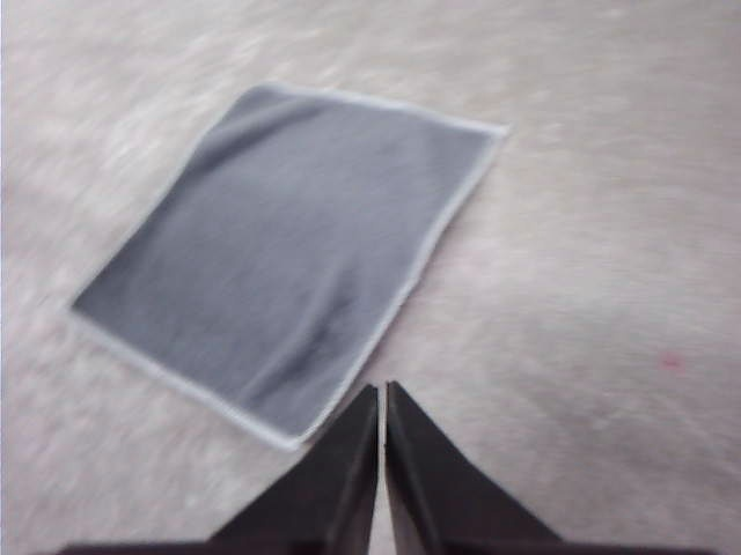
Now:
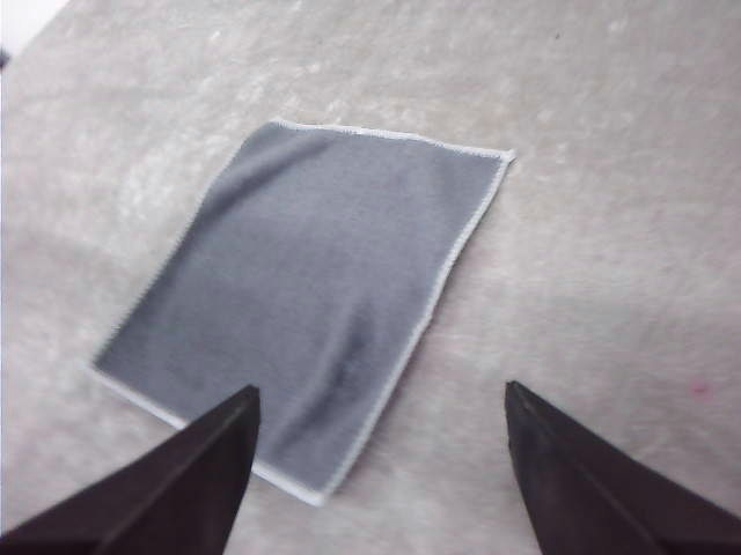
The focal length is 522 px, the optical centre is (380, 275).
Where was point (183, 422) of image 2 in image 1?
[158, 367]
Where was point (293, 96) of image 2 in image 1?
[289, 59]
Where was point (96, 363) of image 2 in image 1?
[73, 307]
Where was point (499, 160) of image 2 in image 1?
[495, 135]
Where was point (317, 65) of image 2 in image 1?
[316, 30]
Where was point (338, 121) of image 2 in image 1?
[334, 87]
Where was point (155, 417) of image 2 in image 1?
[130, 362]
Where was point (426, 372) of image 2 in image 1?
[408, 334]
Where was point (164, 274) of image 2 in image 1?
[148, 225]
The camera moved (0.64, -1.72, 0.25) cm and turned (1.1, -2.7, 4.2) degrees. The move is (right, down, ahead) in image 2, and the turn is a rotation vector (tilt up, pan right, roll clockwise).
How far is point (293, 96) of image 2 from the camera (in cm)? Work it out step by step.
Same point in image 1: (289, 59)
Lens distortion: small
With the camera's turn undone = (289, 59) rotated by (-1.1, 2.7, -4.2) degrees = (300, 78)
Shift in y = 78 − 96 = -18 px
Pixels from centre = 78 − 275 = -197 px
Depth = (focal length × move down − pixels from centre × move ahead) / shift = (522 × (-1.72) − (-197) × 0.25) / (-18) = (-897.84 − (-49.25)) / (-18) = -848.59 / (-18) = 47.1 cm
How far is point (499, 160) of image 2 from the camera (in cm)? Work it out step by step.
Same point in image 1: (495, 135)
Lens distortion: small
With the camera's turn undone = (495, 135) rotated by (-1.1, 2.7, -4.2) degrees = (510, 135)
Shift in y = 135 − 160 = -25 px
Pixels from centre = 135 − 275 = -140 px
Depth = (focal length × move down − pixels from centre × move ahead) / shift = (522 × (-1.72) − (-140) × 0.25) / (-25) = (-897.84 − (-35)) / (-25) = -862.84 / (-25) = 34.5 cm
